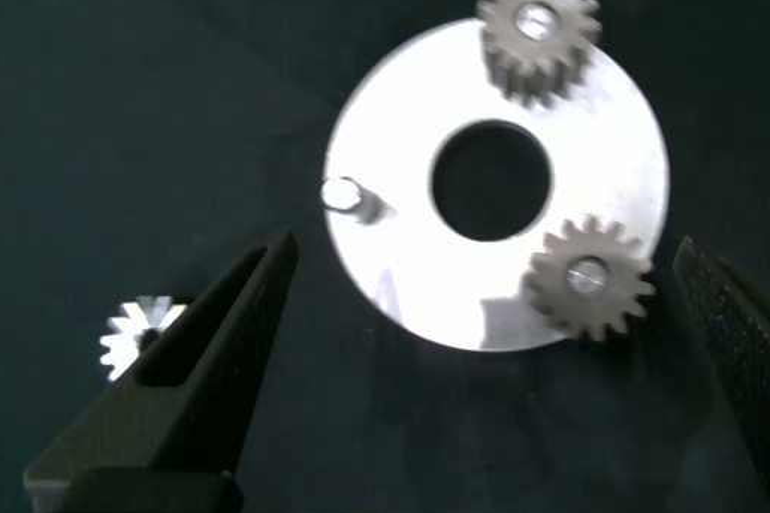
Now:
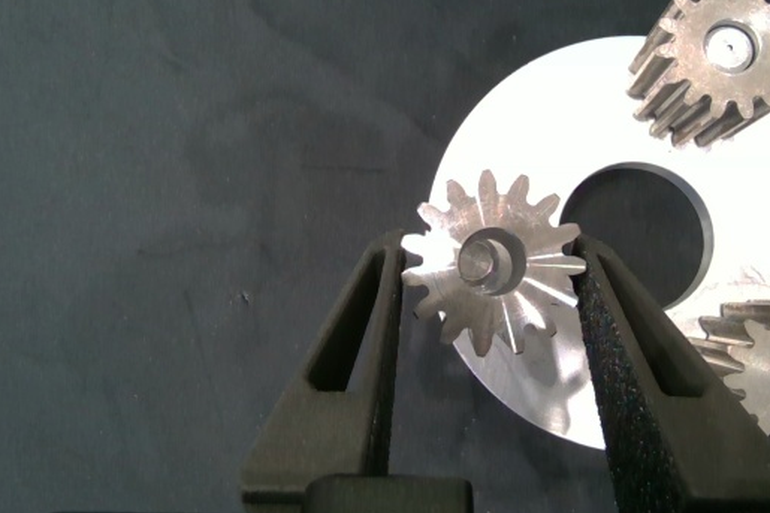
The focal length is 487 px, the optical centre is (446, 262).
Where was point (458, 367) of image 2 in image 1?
[357, 287]
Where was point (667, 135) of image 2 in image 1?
[513, 95]
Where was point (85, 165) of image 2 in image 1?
[85, 142]
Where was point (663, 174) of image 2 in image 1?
[513, 127]
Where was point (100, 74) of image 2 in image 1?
[94, 72]
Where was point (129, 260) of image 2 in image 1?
[117, 213]
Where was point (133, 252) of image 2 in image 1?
[120, 206]
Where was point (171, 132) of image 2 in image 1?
[145, 114]
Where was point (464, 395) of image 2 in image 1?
[361, 309]
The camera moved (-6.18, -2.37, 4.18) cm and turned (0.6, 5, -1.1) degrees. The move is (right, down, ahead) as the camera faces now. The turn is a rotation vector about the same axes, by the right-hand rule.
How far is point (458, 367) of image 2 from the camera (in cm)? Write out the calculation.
In image 1: (357, 287)
Lens distortion: small
Corrected for the turn = (357, 287) rotated by (-0.6, -5, 1.1) degrees = (312, 291)
Shift in x = 312 - 458 = -146 px
Pixels from centre = 312 - 446 = -134 px
Depth = (focal length * move right - pixels from centre * move ahead) / shift = (487 * (-6.18) - (-134) * 4.18) / (-146) = (-3009.66 - (-560.12)) / (-146) = -2449.54 / (-146) = 16.8 cm
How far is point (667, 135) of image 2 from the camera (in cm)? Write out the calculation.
In image 1: (513, 95)
Lens distortion: small
Corrected for the turn = (513, 95) rotated by (-0.6, -5, 1.1) degrees = (473, 103)
Shift in x = 473 - 667 = -194 px
Pixels from centre = 473 - 446 = 27 px
Depth = (focal length * move right - pixels from centre * move ahead) / shift = (487 * (-6.18) - 27 * 4.18) / (-194) = (-3009.66 - 112.86) / (-194) = -3122.52 / (-194) = 16.1 cm
